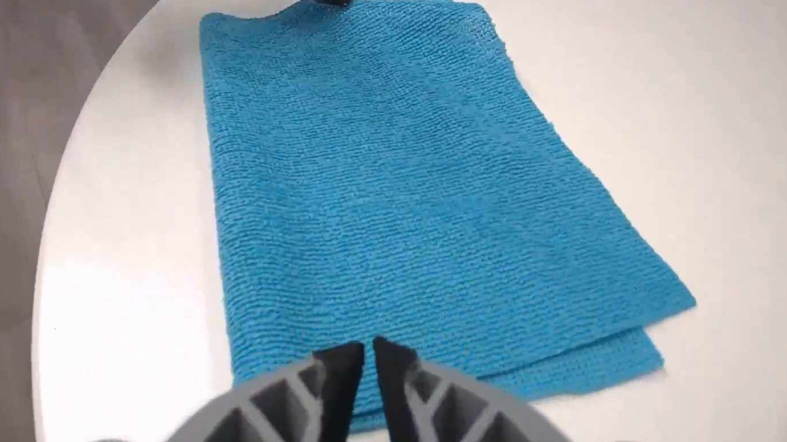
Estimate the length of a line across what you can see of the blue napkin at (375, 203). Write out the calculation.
Actual size ~ 14.8 cm
Opposite edges: (217, 218), (601, 183)
Apparent size = sqrt((601 - 217)**2 + (218 - 183)**2) = 386 px
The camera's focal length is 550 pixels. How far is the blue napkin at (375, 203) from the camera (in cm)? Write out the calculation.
Depth = focal length * actual size / apparent size = 550 * 14.8 / 386 = 21.1 cm
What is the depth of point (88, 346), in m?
0.161
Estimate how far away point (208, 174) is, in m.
0.218
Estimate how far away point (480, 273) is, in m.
0.183
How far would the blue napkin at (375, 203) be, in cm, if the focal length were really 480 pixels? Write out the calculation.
Depth = focal length * actual size / apparent size = 480 * 14.8 / 386 = 18.4 cm
